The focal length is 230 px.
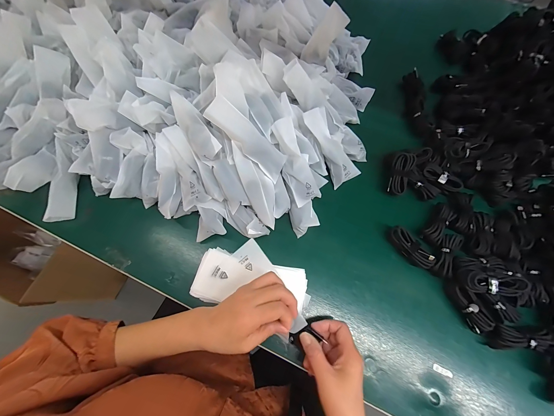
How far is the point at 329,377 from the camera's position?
0.280 meters

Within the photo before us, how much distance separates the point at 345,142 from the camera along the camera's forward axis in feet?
1.475

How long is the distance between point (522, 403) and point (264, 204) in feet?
1.539

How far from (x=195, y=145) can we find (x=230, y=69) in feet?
0.425

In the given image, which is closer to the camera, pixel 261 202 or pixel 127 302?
pixel 261 202

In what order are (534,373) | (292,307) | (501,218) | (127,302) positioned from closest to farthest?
(292,307) < (534,373) < (501,218) < (127,302)

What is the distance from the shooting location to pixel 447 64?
1.849 ft

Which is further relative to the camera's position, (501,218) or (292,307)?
(501,218)

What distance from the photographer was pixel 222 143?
1.322 ft

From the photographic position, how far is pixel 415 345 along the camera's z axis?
36.0 centimetres

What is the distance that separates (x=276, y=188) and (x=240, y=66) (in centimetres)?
21.2

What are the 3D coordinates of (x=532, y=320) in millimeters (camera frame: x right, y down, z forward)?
(393, 173, 360)

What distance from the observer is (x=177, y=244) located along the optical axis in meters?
0.417

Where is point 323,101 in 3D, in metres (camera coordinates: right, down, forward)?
(0.084, -0.194, 0.424)

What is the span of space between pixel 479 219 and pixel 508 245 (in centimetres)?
5.4

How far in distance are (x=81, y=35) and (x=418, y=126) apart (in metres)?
0.637

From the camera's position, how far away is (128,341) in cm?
30.2

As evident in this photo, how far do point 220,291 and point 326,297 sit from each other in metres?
0.173

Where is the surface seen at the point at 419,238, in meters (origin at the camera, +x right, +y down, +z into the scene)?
(0.255, 0.054, 0.416)

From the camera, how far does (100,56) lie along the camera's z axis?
1.254 ft

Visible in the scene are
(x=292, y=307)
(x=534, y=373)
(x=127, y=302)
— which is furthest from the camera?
(x=127, y=302)

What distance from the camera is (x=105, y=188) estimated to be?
43.4 centimetres

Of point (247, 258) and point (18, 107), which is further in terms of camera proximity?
point (18, 107)
